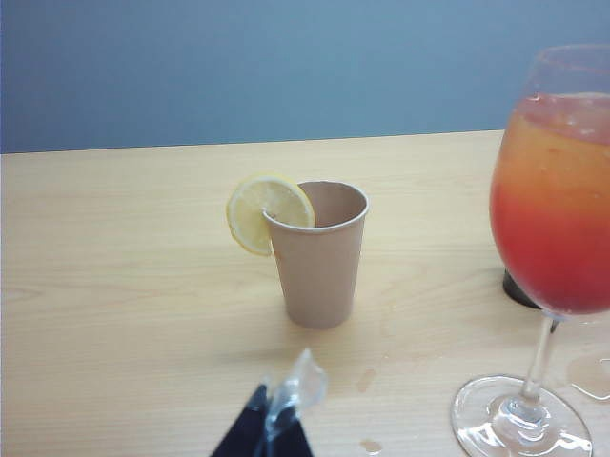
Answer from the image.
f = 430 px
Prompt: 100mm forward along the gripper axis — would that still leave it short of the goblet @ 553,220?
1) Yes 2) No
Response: 2

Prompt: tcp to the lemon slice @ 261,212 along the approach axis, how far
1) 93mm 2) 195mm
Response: 2

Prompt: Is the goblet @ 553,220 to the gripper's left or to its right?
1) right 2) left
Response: 1

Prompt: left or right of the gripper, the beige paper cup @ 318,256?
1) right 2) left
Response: 1

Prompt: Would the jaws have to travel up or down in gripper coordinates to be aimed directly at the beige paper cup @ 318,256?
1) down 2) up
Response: 1

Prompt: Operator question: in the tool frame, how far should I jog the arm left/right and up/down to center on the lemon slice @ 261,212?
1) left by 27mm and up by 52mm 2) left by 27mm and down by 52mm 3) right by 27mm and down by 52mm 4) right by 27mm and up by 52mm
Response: 2

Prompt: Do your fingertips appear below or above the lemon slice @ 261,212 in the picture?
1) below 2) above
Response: 1

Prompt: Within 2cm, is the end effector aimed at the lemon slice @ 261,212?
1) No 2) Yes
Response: 1

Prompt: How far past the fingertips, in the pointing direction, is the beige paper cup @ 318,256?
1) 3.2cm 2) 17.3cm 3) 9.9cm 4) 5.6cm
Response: 2

